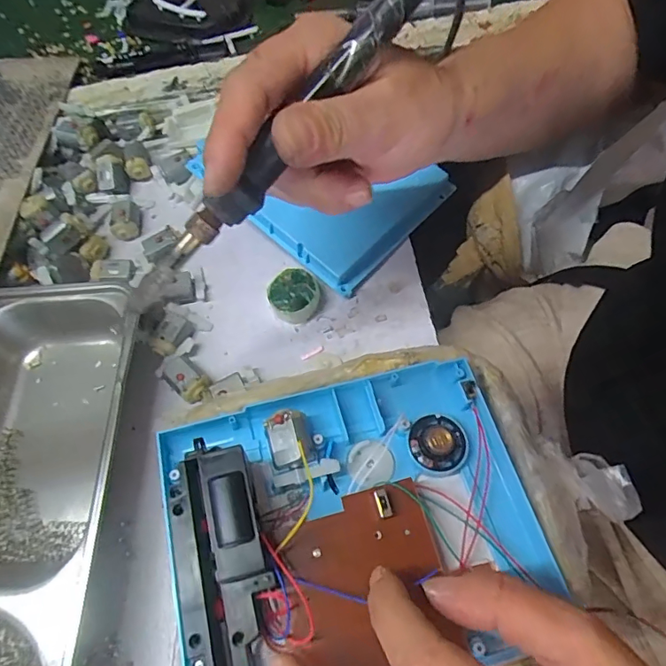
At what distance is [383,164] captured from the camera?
8.59 inches

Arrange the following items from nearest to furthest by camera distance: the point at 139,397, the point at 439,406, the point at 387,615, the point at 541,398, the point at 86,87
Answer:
1. the point at 387,615
2. the point at 439,406
3. the point at 139,397
4. the point at 541,398
5. the point at 86,87

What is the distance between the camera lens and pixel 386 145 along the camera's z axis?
0.207 meters

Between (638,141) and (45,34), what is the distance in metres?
0.570

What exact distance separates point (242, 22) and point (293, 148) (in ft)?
1.245

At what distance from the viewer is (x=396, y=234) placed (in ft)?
1.122

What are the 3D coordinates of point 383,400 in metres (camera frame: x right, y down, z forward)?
(0.027, 0.036, 0.265)

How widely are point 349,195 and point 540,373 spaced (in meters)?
0.214

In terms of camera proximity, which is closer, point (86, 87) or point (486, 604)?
point (486, 604)

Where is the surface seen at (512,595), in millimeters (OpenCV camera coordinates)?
(64, 94, 177)

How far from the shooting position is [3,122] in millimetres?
391

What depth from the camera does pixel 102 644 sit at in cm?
25.7

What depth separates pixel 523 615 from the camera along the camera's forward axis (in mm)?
173

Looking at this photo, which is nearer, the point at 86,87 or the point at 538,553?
the point at 538,553

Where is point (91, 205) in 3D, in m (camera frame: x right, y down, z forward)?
(-0.184, -0.097, 0.378)

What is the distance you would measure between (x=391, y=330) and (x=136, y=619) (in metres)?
0.216

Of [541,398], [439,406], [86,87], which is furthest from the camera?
[86,87]

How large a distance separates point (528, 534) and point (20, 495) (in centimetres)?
27.9

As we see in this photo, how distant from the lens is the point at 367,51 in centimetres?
18.8

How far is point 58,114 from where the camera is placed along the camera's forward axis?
39.7cm

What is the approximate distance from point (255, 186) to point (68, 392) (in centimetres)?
20.5

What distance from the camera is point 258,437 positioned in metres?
0.251

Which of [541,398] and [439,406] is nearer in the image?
[439,406]
